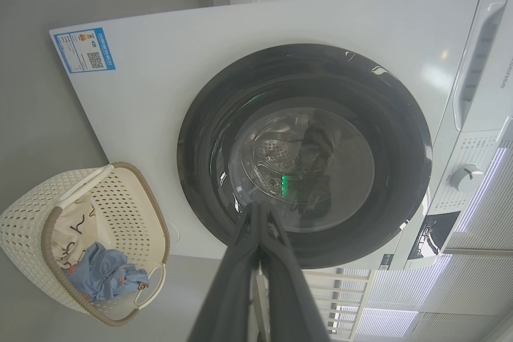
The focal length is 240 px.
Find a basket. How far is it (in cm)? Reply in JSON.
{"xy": [130, 224], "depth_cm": 53.9}
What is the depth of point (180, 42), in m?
0.359
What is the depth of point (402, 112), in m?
0.350
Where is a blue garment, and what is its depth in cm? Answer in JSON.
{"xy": [99, 273], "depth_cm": 43.9}
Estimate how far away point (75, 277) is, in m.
0.404
